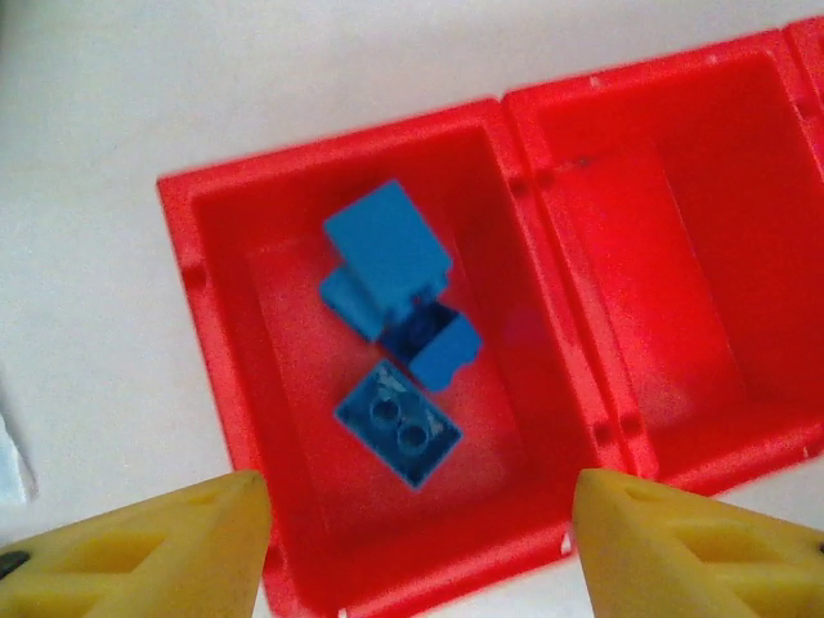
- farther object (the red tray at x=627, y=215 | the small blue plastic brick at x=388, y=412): red tray
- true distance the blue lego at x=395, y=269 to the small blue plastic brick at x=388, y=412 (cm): 6.8
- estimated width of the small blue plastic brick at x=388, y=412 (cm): 3.0
